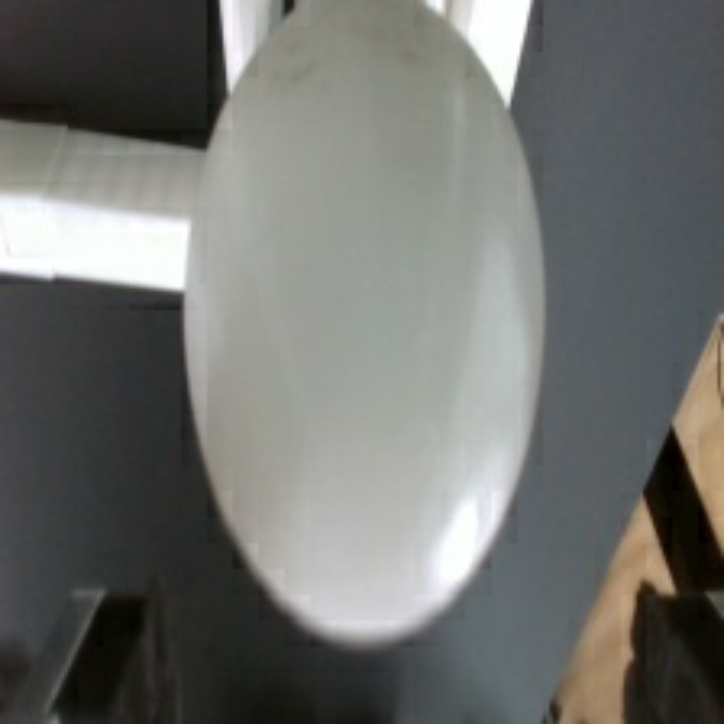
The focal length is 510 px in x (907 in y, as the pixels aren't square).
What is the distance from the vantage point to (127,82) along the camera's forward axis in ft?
0.665

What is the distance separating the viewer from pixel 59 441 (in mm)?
270

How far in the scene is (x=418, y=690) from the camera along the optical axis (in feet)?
1.326

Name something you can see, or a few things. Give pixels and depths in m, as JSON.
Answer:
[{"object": "bulb", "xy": [363, 308], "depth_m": 0.067}]

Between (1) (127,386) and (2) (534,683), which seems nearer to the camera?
(1) (127,386)

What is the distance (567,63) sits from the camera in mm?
219

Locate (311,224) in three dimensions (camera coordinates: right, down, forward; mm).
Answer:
(-7, -10, 67)

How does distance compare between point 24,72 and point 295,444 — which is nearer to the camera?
point 295,444

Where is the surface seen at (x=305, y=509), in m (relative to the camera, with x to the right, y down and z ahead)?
(-0.009, 0.012, 0.071)

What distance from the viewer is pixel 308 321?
0.067m

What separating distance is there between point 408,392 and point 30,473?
28.2 cm

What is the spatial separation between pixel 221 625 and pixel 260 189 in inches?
12.20

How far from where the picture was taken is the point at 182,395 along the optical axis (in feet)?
0.876

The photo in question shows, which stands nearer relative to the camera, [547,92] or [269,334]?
[269,334]

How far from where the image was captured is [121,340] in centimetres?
25.0

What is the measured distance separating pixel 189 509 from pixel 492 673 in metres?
0.248

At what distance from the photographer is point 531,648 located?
1.302 ft

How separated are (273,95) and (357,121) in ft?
0.040
